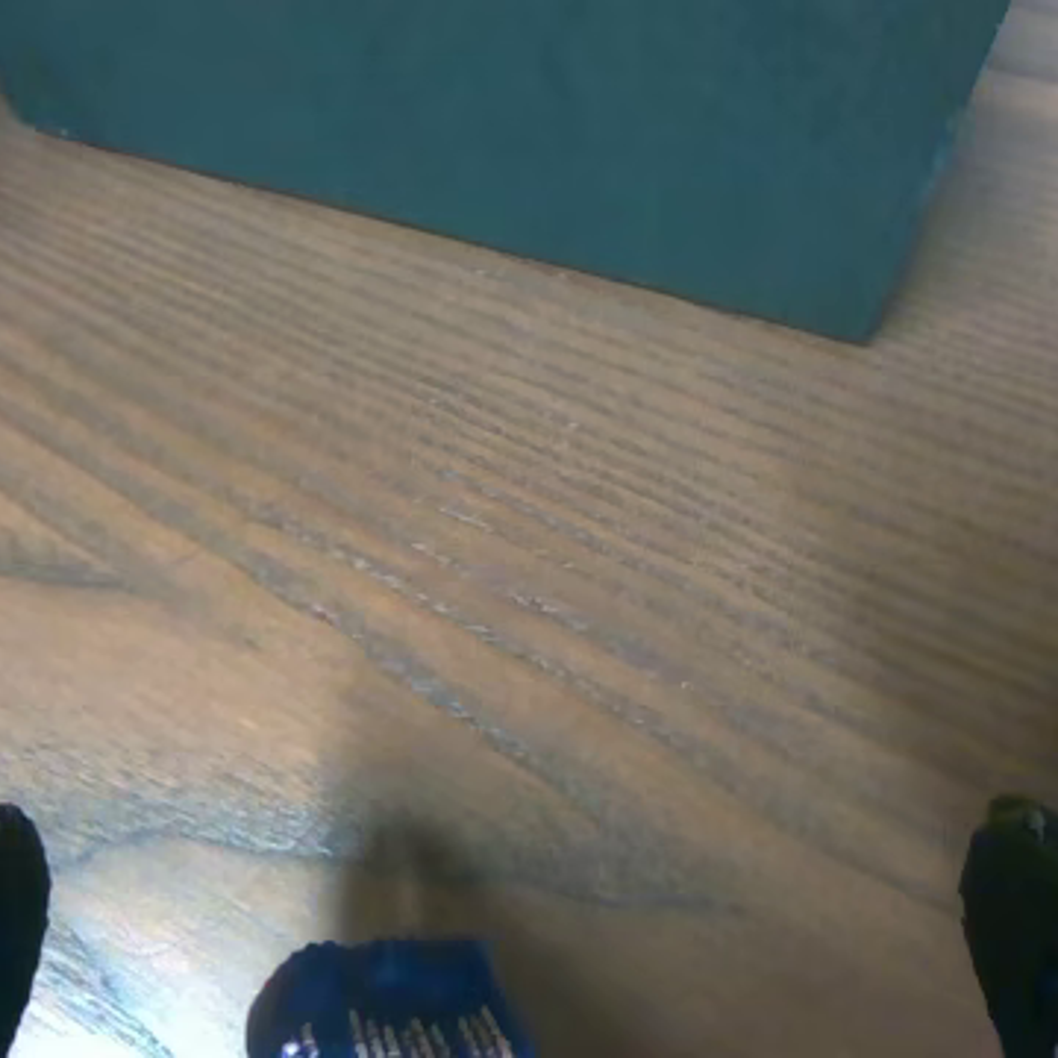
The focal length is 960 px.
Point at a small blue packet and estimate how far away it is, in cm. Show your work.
Pixel: (392, 997)
Opposite edges: (257, 999), (504, 999)
Apparent span = 504 - 257 = 247 px
True span: about 3.1 cm
Distance from the camera = focal length * true span / apparent span = 960 * 3.1 / 247 = 12.0 cm
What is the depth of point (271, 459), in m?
0.18
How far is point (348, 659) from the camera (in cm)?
16.1
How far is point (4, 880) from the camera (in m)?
0.09
